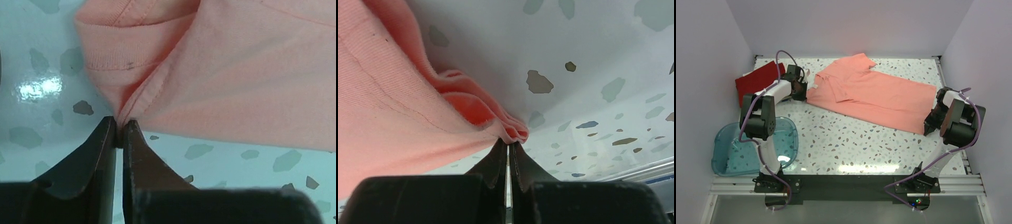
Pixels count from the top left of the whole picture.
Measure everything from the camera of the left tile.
Relative to my gripper, is the pink cloth at pixel x=254, y=41 on the left or the right?
Answer: Right
Along the direction of approach, how far does the pink cloth at pixel x=254, y=41 lie ahead of the tips? Round it. Say it as you would aloud.
Answer: Three centimetres
